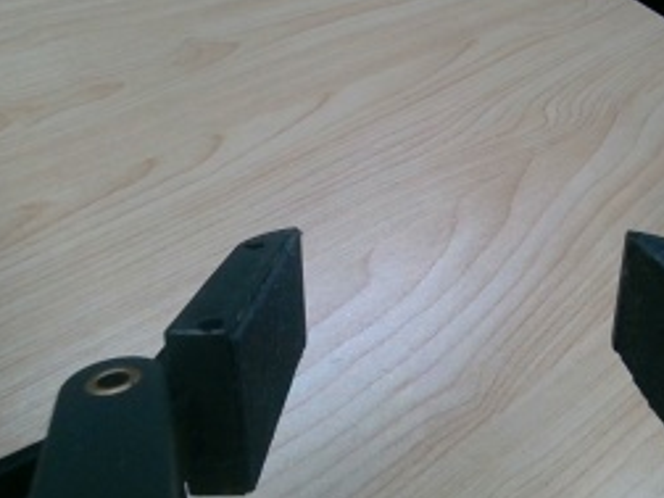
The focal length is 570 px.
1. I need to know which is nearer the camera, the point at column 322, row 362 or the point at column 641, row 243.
The point at column 641, row 243 is nearer the lens.
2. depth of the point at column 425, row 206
The depth is 26.4cm.
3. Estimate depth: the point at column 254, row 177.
It's roughly 26.8cm from the lens.
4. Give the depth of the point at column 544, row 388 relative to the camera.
That's 21.2cm.
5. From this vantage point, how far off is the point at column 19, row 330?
That's 21.6cm.
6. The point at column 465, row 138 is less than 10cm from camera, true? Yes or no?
no
